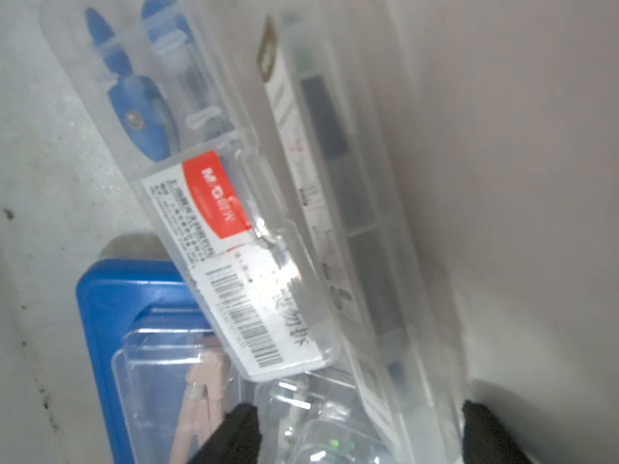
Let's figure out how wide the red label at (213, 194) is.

0.4 in.

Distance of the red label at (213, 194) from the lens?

3.3 in.

